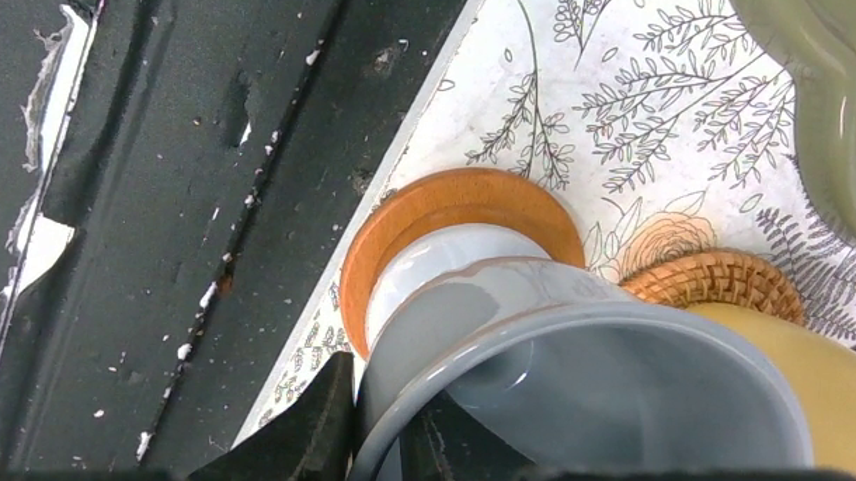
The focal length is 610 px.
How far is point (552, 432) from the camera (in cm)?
16.6
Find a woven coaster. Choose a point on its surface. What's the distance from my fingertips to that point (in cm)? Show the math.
Where the fingertips would meet: at (377, 360), depth ~ 14.9 cm
Woven coaster: at (731, 278), depth ~ 23.3 cm
Forward = object depth - fingertip depth = 23.3 - 14.9 = 8.4 cm
Right of the fingertips ~ 13.7 cm
Down from the fingertips ~ -2.1 cm
Total distance = sqrt(forward**2 + right**2 + down**2) = sqrt(8.4**2 + 13.7**2 + (-2.1)**2) = 16.2 cm
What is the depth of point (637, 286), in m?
0.230
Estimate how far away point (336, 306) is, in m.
0.224
